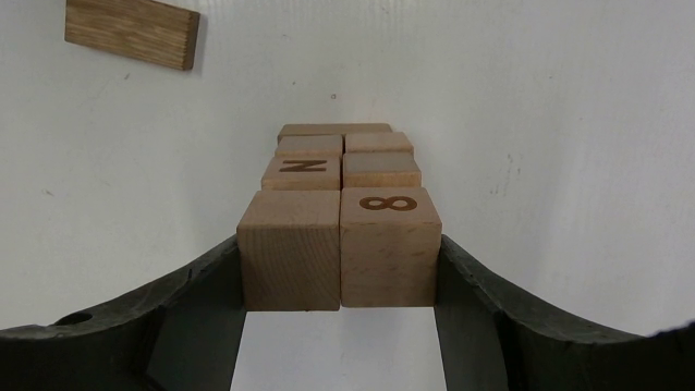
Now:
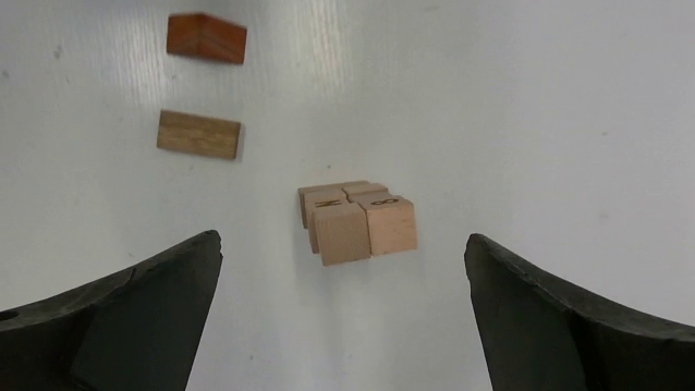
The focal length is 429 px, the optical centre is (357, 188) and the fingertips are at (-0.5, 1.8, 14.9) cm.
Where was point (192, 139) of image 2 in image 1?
[118, 32]
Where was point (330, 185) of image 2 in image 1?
[331, 126]
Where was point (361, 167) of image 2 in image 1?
[381, 103]
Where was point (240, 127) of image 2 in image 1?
[197, 19]
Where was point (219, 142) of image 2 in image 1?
[160, 40]
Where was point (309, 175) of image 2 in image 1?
[304, 106]
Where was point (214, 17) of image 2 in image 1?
out of view
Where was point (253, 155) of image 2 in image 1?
[218, 65]
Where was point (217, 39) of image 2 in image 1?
out of view
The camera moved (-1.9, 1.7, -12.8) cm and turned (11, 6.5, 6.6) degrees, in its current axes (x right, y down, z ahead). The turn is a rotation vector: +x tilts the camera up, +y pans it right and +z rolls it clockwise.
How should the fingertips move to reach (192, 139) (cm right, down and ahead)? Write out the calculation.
Match in image 1: (118, 32)
Lens distortion: small
Corrected for the turn = (118, 32) rotated by (-11, -6.5, -6.6) degrees = (50, 144)
Shift in x = 50 - 192 = -142 px
Pixels from centre = 50 - 357 = -307 px
Depth = (focal length * move right - pixels from centre * move ahead) / shift = (429 * (-1.9) - (-307) * (-12.8)) / (-142) = (-815.1 - 3929.6) / (-142) = -4744.7 / (-142) = 33.4 cm
Right of the camera = (x - centre x) * depth / focal length = (192 - 357) * 33.4 / 429 = -12.8 cm
Down from the camera = (y - centre y) * depth / focal length = (139 - 188) * 33.4 / 429 = -3.8 cm
Offset = (right, down, depth) - fingertips = (-12.8, -3.8, 33.4) - (-0.5, 1.8, 14.9) = (-12.3, -5.6, 18.5) cm
Between the fingers? no
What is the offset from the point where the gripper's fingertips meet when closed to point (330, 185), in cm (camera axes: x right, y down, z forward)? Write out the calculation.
Match in image 1: (331, 126)
Lens distortion: small
Corrected for the turn = (331, 126) rotated by (-11, -6.5, -6.6) degrees = (280, 215)
Shift in x = 280 - 330 = -50 px
Pixels from centre = 280 - 357 = -77 px
Depth = (focal length * move right - pixels from centre * move ahead) / shift = (429 * (-1.9) - (-77) * (-12.8)) / (-50) = (-815.1 - 985.6) / (-50) = -1800.7 / (-50) = 36.0 cm
Right of the camera = (x - centre x) * depth / focal length = (330 - 357) * 36.0 / 429 = -2.3 cm
Down from the camera = (y - centre y) * depth / focal length = (185 - 188) * 36.0 / 429 = -0.3 cm
Offset = (right, down, depth) - fingertips = (-2.3, -0.3, 36.0) - (-0.5, 1.8, 14.9) = (-1.8, -2.1, 21.1) cm
Between the fingers? no
